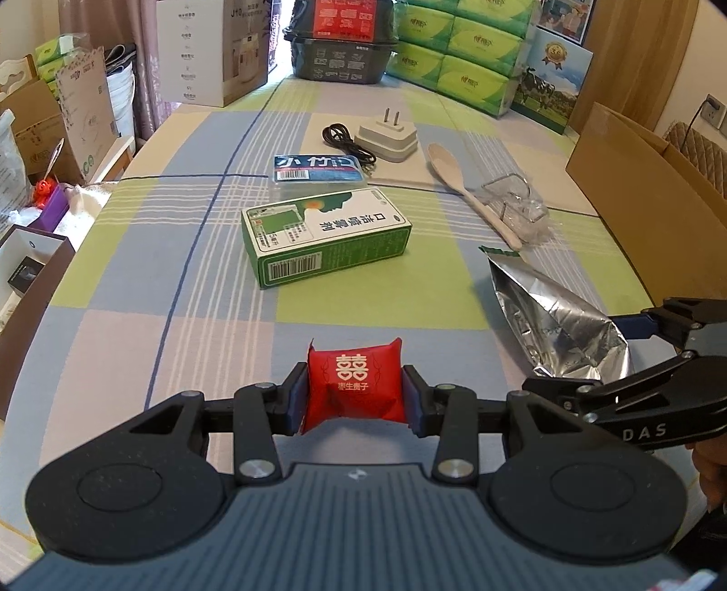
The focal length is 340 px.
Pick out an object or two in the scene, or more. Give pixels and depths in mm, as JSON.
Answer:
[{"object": "green medicine box", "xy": [327, 237], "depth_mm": 225}, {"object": "checked tabletop", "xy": [136, 282], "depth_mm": 216}]

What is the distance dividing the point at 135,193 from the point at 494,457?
378 mm

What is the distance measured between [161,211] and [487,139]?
0.448 metres

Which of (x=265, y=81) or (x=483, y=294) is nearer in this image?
(x=483, y=294)

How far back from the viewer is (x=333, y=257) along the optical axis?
0.767ft

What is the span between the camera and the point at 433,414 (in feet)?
0.319

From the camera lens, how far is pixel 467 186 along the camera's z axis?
0.353 meters

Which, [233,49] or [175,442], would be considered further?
[233,49]

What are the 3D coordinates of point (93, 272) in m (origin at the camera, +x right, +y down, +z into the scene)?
(-0.213, -0.014, 0.214)

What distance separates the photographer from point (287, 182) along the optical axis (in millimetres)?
267

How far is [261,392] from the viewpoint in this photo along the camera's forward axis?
0.327 feet

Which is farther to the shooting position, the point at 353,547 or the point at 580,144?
the point at 580,144

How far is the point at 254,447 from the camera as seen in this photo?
0.067m

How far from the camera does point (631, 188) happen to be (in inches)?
11.86

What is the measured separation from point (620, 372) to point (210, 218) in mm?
328

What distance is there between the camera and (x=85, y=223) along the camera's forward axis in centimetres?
62.0

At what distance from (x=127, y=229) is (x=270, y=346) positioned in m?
0.181

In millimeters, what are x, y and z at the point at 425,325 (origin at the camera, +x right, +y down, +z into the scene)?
(47, 25, 225)
